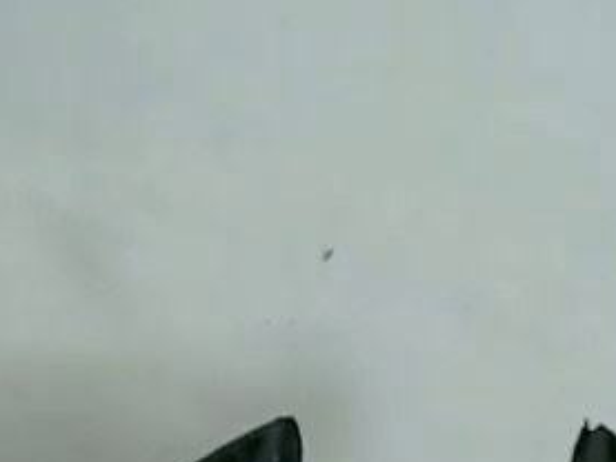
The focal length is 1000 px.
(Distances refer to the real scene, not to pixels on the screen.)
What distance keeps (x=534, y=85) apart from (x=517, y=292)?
0.04 meters

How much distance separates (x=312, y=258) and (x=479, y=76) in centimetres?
4.5

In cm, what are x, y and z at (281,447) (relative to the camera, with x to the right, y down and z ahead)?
(-0.4, 2.8, 13.0)

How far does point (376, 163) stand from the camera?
0.581 ft

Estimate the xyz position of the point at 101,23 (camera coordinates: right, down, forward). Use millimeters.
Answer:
(-34, -34, 176)

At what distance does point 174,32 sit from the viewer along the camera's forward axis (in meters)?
0.18

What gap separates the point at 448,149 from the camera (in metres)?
0.18

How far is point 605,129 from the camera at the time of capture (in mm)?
184

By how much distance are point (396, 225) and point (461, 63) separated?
32mm

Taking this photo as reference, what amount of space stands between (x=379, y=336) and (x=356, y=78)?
0.04 m

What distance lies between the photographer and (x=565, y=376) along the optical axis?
0.17m

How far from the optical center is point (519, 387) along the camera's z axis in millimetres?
172

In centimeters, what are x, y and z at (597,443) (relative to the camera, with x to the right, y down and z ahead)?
(3.7, 2.7, 12.4)

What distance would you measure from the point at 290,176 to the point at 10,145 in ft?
0.15

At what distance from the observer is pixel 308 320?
0.556 feet

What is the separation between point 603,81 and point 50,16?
0.320 feet

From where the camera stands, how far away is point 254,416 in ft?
0.54

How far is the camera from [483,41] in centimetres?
18.4
